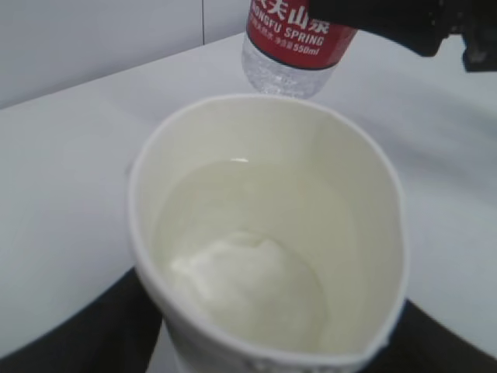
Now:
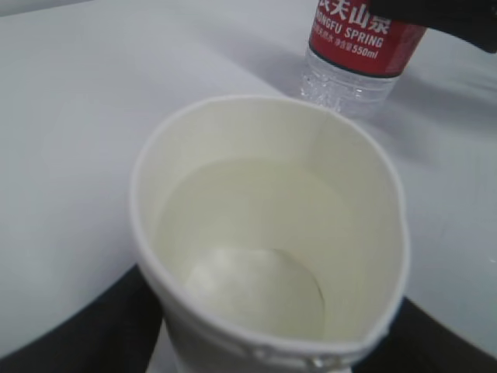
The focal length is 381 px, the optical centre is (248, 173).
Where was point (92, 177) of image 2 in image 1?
[124, 264]
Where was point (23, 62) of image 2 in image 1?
[59, 150]
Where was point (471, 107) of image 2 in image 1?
[435, 174]
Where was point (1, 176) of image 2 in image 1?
[55, 266]
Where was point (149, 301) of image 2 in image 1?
on the gripper
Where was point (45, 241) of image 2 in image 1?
hidden
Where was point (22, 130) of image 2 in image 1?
[66, 221]
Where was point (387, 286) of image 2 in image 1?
on the gripper
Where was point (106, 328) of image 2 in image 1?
on the gripper
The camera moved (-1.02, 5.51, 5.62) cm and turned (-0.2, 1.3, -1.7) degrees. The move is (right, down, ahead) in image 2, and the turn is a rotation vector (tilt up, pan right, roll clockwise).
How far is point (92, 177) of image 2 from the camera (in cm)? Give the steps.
Same point in image 1: (124, 264)
Lens distortion: small
With the camera's turn undone = (124, 264) rotated by (0.2, -1.3, 1.7) degrees = (112, 259)
Parallax in y = 259 - 177 = 82 px
Pixels from centre = 259 - 173 = 86 px
Depth = (focal length × move down - pixels from centre × move ahead) / parallax = (381 × 5.51 - 86 × 5.62) / 82 = (2099.31 - 483.32) / 82 = 1615.99 / 82 = 19.7 cm
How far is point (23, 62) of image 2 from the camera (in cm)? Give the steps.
Same point in image 1: (59, 150)
Lens distortion: small
With the camera's turn undone = (59, 150) rotated by (0.2, -1.3, 1.7) degrees = (49, 143)
Parallax in y = 143 - 62 = 81 px
Pixels from centre = 143 - 173 = -30 px
Depth = (focal length × move down - pixels from centre × move ahead) / parallax = (381 × 5.51 - (-30) × 5.62) / 81 = (2099.31 - (-168.6)) / 81 = 2267.91 / 81 = 28.0 cm
